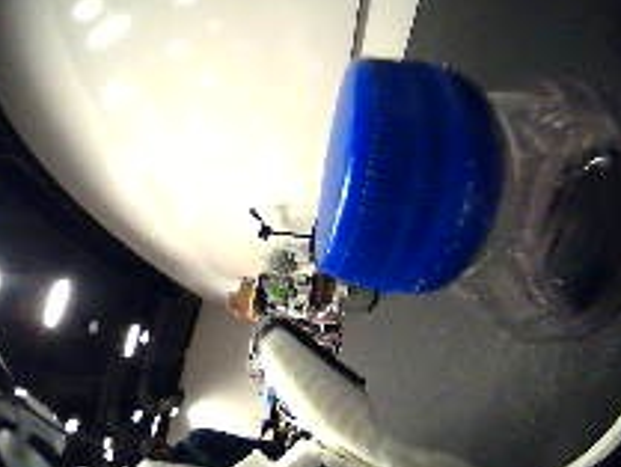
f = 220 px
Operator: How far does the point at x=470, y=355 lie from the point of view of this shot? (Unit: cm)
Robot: About 21.3 cm.
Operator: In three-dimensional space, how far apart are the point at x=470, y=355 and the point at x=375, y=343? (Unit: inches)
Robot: About 12.6 in.
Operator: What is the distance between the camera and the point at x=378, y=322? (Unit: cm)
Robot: About 52.8 cm.
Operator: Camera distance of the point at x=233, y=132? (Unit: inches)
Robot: About 35.0 in.
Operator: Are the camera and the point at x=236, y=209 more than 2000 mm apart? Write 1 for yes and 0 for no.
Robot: 0
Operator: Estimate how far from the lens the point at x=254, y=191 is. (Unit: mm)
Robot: About 1247 mm.
